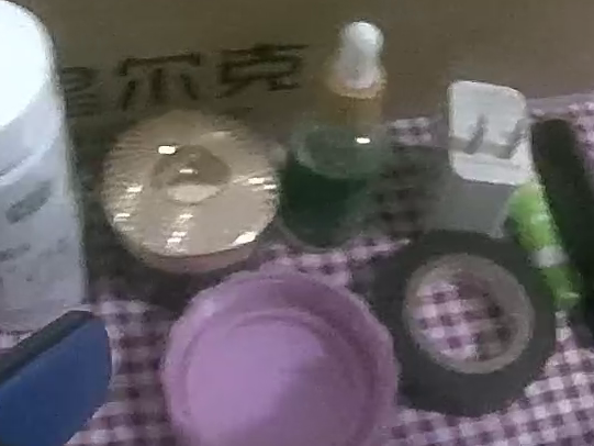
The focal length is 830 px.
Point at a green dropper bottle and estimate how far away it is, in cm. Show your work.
Location: (345, 155)
Edge pixels: (305, 118), (390, 156)
Apparent size = √((390 − 305)² + (156 − 118)²) = 93 px
Real size ≈ 3.1 cm
Distance from the camera = focal length × real size / apparent size = 830 × 3.1 / 93 = 27.7 cm
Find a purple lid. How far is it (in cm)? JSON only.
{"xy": [279, 380], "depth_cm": 25.6}
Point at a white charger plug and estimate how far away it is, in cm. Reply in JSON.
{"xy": [482, 155], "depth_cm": 27.4}
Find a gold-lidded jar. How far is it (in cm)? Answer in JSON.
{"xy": [191, 193], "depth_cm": 24.8}
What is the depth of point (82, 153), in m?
0.28
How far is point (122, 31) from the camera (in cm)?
24.5
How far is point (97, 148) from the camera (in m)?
0.28
